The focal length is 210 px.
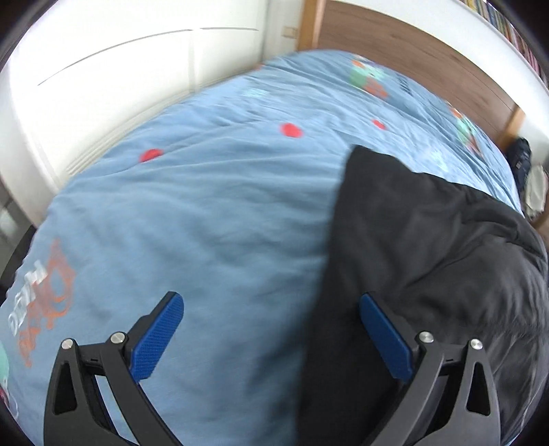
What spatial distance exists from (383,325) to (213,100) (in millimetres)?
516

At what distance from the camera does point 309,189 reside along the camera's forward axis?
274 mm

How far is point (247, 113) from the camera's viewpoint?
1.307 ft

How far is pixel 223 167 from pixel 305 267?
0.18 meters

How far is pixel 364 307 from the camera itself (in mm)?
103

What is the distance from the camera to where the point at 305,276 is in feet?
0.67

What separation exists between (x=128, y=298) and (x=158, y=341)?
13.3 cm

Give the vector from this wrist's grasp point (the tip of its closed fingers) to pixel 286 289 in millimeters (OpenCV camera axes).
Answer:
(15, 19, 66)

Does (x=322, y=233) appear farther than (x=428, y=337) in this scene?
Yes

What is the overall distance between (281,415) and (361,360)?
0.320 feet

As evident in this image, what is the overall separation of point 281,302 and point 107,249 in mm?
210

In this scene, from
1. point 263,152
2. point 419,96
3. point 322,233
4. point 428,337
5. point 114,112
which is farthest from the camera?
point 419,96

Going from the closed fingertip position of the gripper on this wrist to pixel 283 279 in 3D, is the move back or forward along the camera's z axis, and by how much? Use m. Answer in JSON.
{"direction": "forward", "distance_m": 0.071}

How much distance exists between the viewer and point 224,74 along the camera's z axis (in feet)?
2.99

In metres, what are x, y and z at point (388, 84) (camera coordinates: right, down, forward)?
(0.503, -0.632, 0.641)

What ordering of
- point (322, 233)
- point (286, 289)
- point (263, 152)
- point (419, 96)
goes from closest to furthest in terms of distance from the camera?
point (286, 289), point (322, 233), point (263, 152), point (419, 96)

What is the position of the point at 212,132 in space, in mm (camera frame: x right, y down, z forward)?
(-103, -175, 337)

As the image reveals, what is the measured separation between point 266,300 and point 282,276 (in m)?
0.03

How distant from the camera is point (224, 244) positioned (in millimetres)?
217

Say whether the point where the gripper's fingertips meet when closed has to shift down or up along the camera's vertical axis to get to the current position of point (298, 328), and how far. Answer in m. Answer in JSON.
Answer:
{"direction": "down", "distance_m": 0.051}

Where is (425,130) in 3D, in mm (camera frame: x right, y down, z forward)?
(562, -371, 557)

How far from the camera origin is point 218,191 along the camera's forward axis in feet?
0.84

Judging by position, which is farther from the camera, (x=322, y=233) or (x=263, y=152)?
(x=263, y=152)

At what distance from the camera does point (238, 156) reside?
30.1 cm

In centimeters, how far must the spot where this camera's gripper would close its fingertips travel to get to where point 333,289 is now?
3.9

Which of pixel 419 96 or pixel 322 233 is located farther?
pixel 419 96

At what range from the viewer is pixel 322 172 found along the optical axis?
0.30 metres
